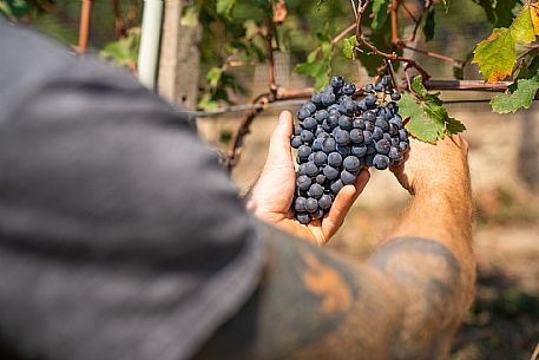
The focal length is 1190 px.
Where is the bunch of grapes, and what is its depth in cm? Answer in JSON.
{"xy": [343, 141], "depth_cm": 111.5}
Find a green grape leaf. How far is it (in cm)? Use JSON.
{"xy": [427, 115], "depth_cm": 117.8}
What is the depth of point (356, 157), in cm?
112.8
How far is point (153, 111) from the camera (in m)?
0.79
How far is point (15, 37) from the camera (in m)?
0.80
